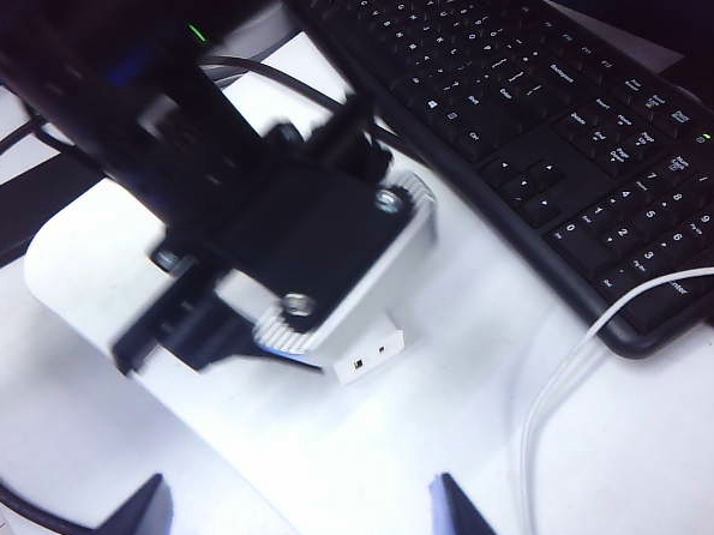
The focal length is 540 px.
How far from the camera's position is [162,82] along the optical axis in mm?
195

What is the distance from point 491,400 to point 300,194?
174mm

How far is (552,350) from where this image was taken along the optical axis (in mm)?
318

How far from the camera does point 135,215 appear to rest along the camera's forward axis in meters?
0.41

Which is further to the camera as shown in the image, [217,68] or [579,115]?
[217,68]

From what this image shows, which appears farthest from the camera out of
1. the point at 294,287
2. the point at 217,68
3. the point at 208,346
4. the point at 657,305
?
the point at 217,68

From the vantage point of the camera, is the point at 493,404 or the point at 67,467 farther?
the point at 67,467

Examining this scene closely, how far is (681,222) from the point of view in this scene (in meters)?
0.30

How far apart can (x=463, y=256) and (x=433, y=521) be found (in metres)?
0.16

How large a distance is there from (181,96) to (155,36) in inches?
0.93

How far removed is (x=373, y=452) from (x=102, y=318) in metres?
0.20

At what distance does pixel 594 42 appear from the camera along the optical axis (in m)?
0.39

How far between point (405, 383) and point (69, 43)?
234 millimetres

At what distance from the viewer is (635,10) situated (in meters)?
0.42

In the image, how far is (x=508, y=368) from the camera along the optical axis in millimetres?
316

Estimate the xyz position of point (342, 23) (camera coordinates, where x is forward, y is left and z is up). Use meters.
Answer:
(0.469, 0.012, 0.209)

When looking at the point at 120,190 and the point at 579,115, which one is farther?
the point at 120,190

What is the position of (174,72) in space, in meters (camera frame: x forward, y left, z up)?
(0.194, 0.065, 0.069)

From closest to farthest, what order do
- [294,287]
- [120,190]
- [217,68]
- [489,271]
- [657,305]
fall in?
[294,287] < [657,305] < [489,271] < [120,190] < [217,68]

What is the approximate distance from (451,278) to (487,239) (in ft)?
0.12

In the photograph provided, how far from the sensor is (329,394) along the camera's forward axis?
321 millimetres

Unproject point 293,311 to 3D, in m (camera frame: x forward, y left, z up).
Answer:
(0.179, 0.021, -0.014)

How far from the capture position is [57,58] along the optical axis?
175mm
